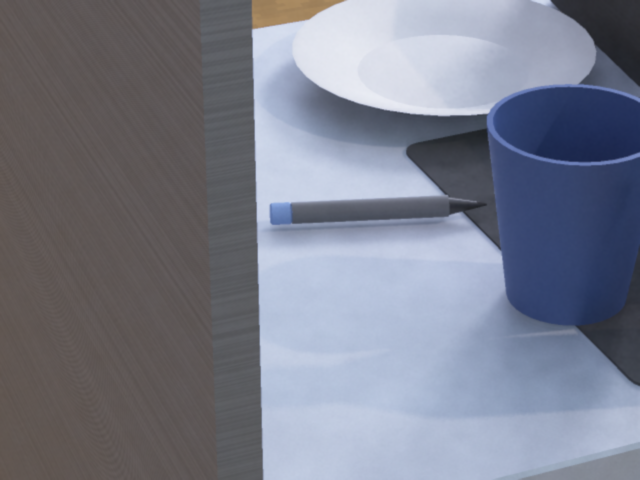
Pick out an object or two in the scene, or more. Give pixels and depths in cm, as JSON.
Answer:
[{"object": "cup", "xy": [565, 204], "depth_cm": 99.7}]

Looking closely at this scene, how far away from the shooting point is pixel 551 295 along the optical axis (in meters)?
1.03

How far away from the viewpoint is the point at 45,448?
121.1cm

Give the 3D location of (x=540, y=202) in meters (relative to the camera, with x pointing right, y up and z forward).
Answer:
(0.106, 0.018, 1.001)

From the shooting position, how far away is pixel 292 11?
10.572 feet

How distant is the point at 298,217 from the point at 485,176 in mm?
120

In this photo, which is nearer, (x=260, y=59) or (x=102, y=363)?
(x=102, y=363)

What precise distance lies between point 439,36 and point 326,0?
6.370 ft

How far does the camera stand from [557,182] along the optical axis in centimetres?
99.0

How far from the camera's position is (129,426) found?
99.4cm

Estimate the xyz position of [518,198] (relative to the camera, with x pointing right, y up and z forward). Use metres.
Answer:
(0.096, 0.020, 1.010)

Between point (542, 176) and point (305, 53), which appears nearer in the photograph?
point (542, 176)

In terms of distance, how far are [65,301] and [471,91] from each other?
31.6cm

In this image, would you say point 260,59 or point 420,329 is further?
point 260,59

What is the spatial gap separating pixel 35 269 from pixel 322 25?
11.17 inches

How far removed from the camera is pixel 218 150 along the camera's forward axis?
0.79 meters

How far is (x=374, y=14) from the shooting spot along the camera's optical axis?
134.0 centimetres

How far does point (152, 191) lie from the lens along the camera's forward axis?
0.87 metres
